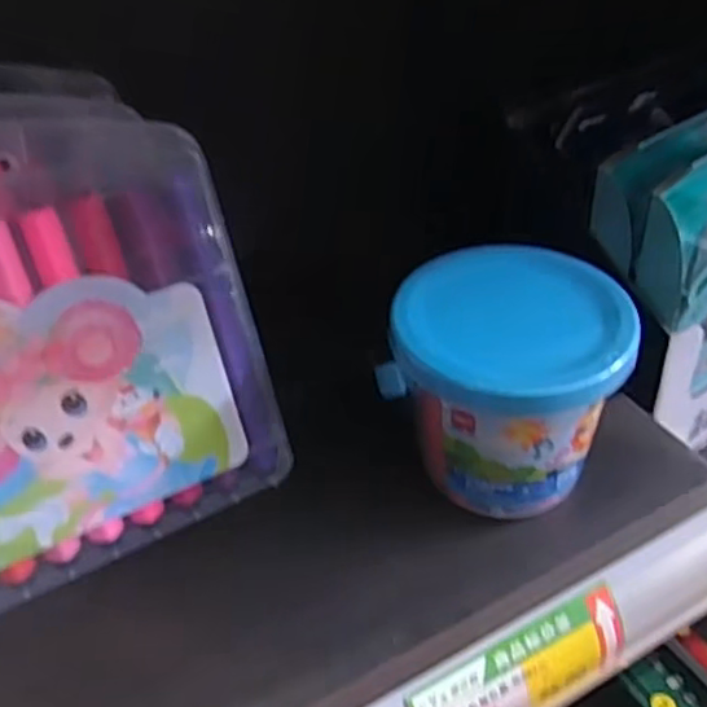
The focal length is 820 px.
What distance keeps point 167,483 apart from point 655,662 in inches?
18.28

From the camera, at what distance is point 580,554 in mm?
314

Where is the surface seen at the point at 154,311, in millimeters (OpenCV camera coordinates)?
(-73, -16, 305)

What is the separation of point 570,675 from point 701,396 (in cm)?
18.2

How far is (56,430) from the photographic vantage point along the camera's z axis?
0.301 metres

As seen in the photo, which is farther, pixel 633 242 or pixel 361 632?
pixel 633 242

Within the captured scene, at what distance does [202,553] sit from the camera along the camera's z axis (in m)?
0.333

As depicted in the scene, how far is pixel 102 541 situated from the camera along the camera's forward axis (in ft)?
1.041

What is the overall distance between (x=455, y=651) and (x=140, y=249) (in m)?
0.183

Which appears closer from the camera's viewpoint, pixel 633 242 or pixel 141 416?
pixel 141 416

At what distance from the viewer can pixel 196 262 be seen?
1.030 ft

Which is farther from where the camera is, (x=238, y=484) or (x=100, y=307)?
(x=238, y=484)

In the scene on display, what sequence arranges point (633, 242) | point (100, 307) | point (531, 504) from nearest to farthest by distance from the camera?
1. point (100, 307)
2. point (531, 504)
3. point (633, 242)

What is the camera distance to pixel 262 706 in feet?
0.920

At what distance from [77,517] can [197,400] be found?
2.36 inches

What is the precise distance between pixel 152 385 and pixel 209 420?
2.6 cm

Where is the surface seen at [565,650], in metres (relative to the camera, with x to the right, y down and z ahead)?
(0.078, 0.110, 0.303)

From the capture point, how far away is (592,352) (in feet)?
0.930

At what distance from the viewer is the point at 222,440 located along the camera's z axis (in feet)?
1.071

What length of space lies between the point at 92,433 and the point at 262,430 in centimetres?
6.7

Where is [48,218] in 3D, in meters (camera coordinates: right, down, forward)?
(-0.106, -0.047, 0.292)

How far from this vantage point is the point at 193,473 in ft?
1.064

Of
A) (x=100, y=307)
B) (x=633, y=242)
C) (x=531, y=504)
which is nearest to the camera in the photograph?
(x=100, y=307)
